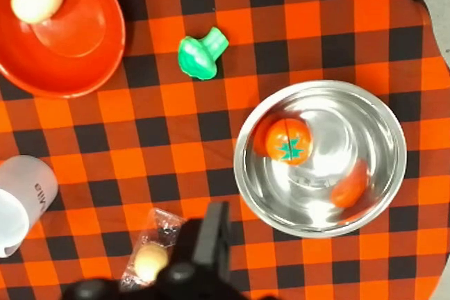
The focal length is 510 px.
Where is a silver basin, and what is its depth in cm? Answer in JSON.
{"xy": [336, 121], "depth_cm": 64.1}
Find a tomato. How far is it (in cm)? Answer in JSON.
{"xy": [288, 141], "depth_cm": 62.0}
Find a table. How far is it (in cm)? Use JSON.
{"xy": [160, 148], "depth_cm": 66.8}
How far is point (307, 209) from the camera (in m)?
0.65
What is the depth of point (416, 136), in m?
0.66
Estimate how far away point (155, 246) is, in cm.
70.5
